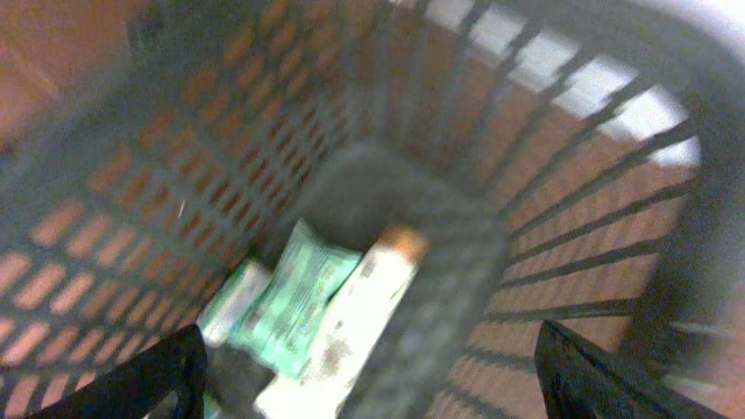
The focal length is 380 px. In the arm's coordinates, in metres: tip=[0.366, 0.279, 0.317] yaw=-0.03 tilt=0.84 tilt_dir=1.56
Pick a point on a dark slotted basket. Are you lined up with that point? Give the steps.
Dark slotted basket: pixel (357, 115)
Spot straight below the gripper: (377, 357)
Gap right in the picture ~ -0.022 m
Gap up in the picture ~ 0.243 m
Picture right, in the arm's axes = (cos(yaw), sin(yaw)) = (cos(-0.03), sin(-0.03)) = (1.000, -0.030)
Picture up, in the arm's axes = (-sin(yaw), cos(yaw)) = (0.030, 1.000)
Move = gap right * picture right + gap up * picture up = -0.022 * (1.000, -0.030) + 0.243 * (0.030, 1.000) = (-0.015, 0.244) m
Target = tip + move = (0.366, 0.279) + (-0.015, 0.244) = (0.351, 0.523) m
Length of the move = sqrt((-0.015)**2 + 0.244**2) = 0.244 m
Lined up (within 0.02 m)? 0.244 >= 0.02, so no
